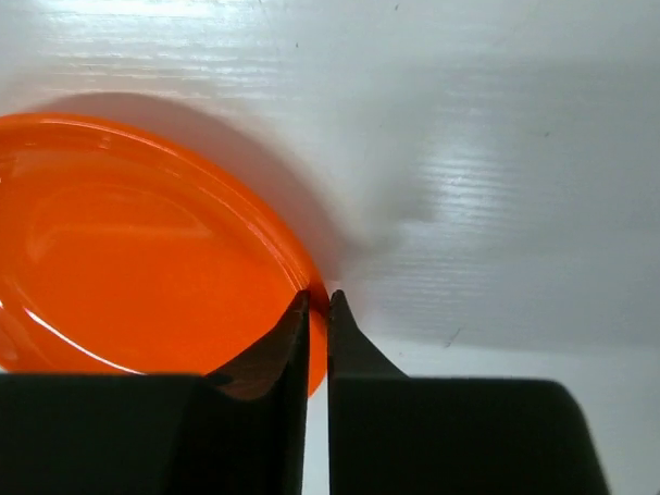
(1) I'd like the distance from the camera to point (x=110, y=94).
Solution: 0.123 m.
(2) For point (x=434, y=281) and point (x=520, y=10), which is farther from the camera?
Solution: Point (x=434, y=281).
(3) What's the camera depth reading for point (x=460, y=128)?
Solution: 0.117 m.
